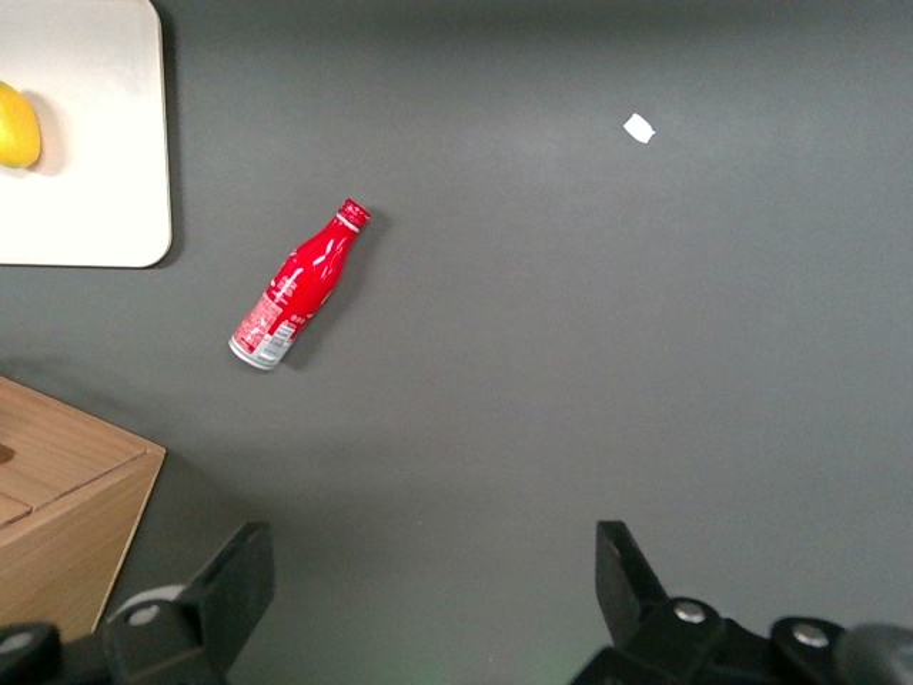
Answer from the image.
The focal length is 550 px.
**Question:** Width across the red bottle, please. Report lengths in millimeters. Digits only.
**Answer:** 50

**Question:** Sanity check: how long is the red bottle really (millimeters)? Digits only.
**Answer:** 182

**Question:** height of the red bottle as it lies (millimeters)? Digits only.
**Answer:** 54

